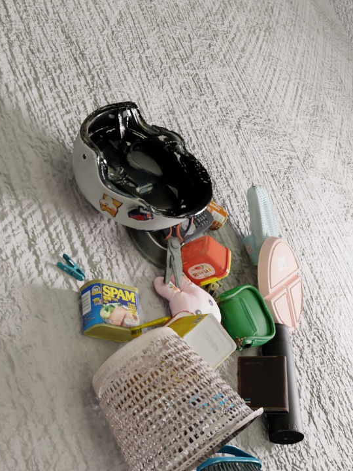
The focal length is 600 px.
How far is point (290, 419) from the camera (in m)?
1.196
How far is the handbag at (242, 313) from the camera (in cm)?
123.8
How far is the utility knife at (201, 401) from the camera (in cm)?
107.3
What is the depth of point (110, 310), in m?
0.980
